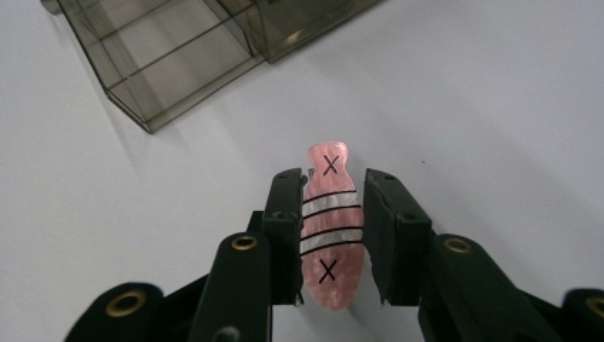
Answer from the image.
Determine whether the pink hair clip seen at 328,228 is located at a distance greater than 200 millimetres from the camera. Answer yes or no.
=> no
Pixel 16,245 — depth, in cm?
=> 13.4 centimetres
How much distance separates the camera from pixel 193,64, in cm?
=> 14.2 centimetres
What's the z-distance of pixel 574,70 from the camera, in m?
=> 0.152 metres
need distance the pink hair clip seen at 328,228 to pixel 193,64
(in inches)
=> 4.0 inches
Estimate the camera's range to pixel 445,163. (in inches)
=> 5.4 inches
